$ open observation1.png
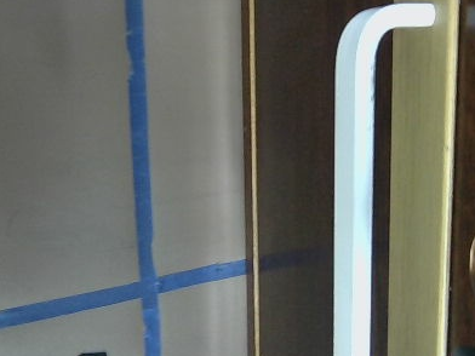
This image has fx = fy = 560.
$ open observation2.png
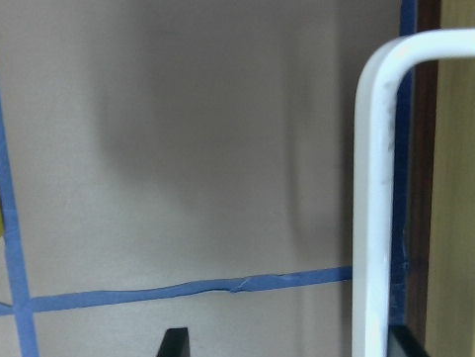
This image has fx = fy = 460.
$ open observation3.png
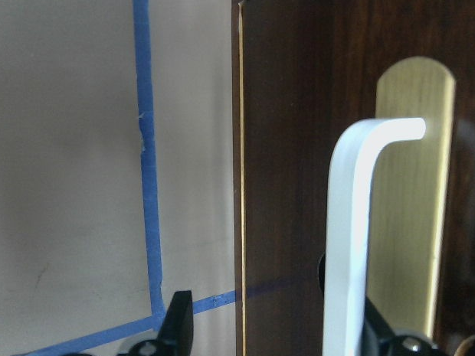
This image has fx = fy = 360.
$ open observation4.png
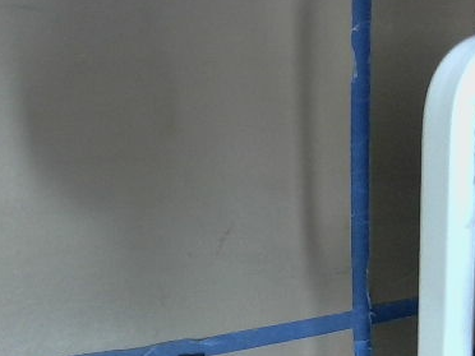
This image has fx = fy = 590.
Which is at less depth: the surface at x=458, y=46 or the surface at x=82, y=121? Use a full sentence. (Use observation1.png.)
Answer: Between the surface at x=458, y=46 and the surface at x=82, y=121, the lens is nearest to the surface at x=458, y=46.
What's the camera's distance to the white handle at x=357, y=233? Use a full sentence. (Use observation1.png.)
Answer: The white handle at x=357, y=233 lies at roughly 7.5 inches from the camera.
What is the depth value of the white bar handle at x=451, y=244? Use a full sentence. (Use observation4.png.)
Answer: The distance between the camera and the white bar handle at x=451, y=244 comes out to 4.4 inches.
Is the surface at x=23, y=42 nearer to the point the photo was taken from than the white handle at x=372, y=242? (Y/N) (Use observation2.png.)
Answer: N.
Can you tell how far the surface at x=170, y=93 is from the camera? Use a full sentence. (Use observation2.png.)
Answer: The distance between the lens and the surface at x=170, y=93 is 10.4 inches.
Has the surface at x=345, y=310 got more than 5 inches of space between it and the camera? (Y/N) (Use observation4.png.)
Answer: Y.
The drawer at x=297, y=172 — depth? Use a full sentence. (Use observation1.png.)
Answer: The drawer at x=297, y=172 appears at a camera distance of 11.5 inches.
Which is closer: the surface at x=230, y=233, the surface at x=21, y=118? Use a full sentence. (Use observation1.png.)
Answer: Comparing the surface at x=230, y=233 and the surface at x=21, y=118, the smaller distance from the camera belongs to the surface at x=21, y=118.
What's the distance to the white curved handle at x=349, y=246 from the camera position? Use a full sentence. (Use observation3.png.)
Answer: The distance from the camera to the white curved handle at x=349, y=246 is 4.8 inches.
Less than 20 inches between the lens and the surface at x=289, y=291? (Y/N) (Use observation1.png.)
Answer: Y.
